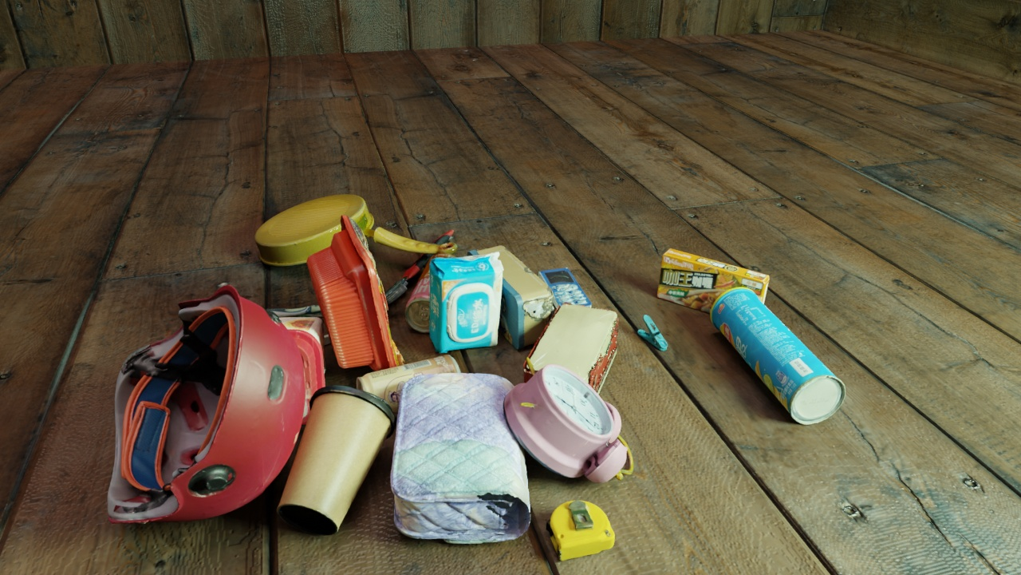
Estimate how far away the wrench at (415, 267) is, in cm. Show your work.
Edges: (453, 230), (387, 301)
Physical span across the view ≈ 15.5 cm
Span in pixels = √((453 - 387)² + (301 - 230)²) = 97 px
Focal length ≈ 730 px
Depth = focal length · physical span / span in pixels = 730 · 15.5 / 97 = 116.6 cm
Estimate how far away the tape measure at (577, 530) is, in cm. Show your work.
Edges: (550, 538), (610, 524)
Physical span across the view ≈ 5.9 cm
Span in pixels = √((610 - 550)² + (538 - 524)²) = 62 px
Depth = focal length · physical span / span in pixels = 730 · 5.9 / 62 = 69.5 cm
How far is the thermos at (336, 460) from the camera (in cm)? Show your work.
Edges: (358, 389), (312, 533)
Physical span across the view ≈ 15.2 cm
Span in pixels = √((358 - 312)² + (533 - 389)²) = 151 px
Depth = focal length · physical span / span in pixels = 730 · 15.2 / 151 = 73.5 cm
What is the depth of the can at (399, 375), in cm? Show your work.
Edges: (356, 388), (458, 363)
Physical span across the view ≈ 12.3 cm
Span in pixels = √((458 - 356)² + (388 - 363)²) = 105 px
Depth = focal length · physical span / span in pixels = 730 · 12.3 / 105 = 85.5 cm
